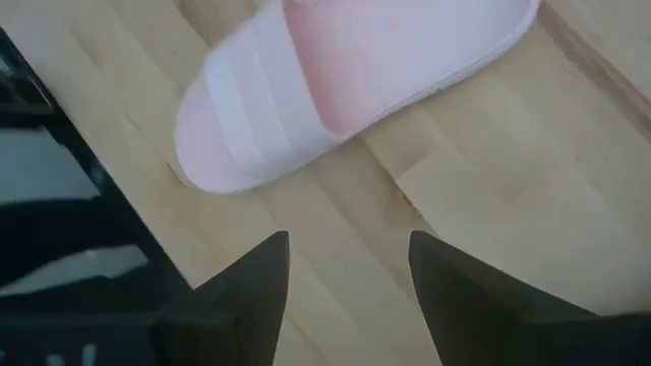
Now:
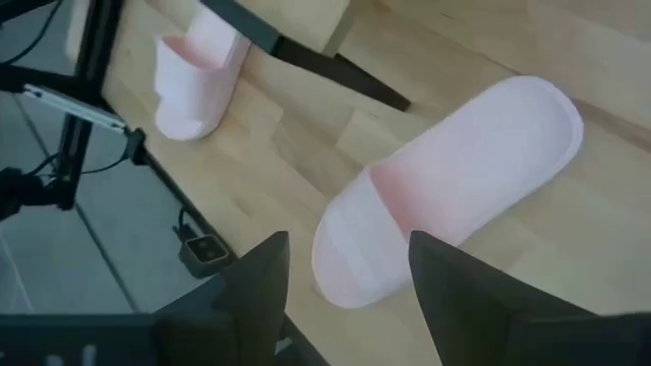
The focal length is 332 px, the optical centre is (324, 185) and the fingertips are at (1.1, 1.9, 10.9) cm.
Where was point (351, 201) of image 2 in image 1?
[246, 39]
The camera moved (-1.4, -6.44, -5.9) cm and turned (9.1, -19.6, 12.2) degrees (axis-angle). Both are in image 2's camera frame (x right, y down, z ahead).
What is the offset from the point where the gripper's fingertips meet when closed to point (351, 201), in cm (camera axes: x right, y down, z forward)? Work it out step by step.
In image 1: (246, 39)
Lens distortion: small
With the camera's turn undone = (246, 39) rotated by (-9.1, 19.6, -12.2) degrees = (340, 108)
Disparity in y = 108 − 201 = -93 px
Pixels from centre = 108 − 185 = -77 px
Depth = (focal length × move down − pixels from centre × move ahead) / disparity = (332 × (-6.44) − (-77) × (-5.9)) / (-93) = (-2138.08 − 454.3) / (-93) = -2592.38 / (-93) = 27.9 cm
Right of the camera = (x − centre x) × depth / focal length = (351 − 324) × 27.9 / 332 = 2.3 cm
Down from the camera = (y − centre y) × depth / focal length = (201 − 185) × 27.9 / 332 = 1.3 cm
Offset = (right, down, depth) − fingertips = (2.3, 1.3, 27.9) − (1.1, 1.9, 10.9) = (1.2, -0.6, 17.0) cm
Would closing now pinch that exact spot? no
